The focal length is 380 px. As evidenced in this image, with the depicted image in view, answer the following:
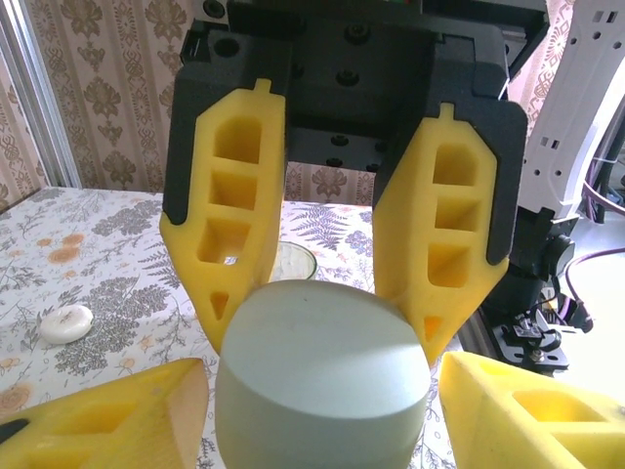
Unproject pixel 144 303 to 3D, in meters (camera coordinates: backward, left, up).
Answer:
(-0.460, 0.209, -0.083)

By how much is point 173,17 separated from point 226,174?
66.2 cm

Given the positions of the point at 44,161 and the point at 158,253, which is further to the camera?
the point at 44,161

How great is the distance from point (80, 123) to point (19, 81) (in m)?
0.107

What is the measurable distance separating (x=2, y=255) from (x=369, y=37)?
63.4 centimetres

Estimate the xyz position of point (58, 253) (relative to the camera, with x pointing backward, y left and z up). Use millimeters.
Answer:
(-540, 369, -26)

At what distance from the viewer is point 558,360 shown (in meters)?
0.398

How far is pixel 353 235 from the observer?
611 millimetres

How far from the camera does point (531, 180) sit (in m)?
0.375

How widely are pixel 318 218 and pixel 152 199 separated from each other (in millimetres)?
308

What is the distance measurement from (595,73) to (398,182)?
13.05 inches

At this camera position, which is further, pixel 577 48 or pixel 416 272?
pixel 577 48

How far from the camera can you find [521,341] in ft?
1.369

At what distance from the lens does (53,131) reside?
70.7 cm

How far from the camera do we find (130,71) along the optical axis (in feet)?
2.170

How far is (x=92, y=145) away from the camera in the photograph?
29.09 inches

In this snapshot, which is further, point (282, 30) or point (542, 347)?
point (542, 347)

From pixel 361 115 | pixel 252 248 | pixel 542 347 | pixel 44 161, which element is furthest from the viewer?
pixel 44 161

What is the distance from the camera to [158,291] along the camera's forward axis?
480 mm

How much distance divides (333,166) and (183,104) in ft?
0.249

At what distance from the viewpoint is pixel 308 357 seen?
66 millimetres

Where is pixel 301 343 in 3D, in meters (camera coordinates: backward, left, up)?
(-0.069, 0.003, -0.020)

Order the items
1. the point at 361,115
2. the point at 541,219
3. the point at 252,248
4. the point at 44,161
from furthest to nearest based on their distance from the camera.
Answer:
the point at 44,161
the point at 541,219
the point at 361,115
the point at 252,248
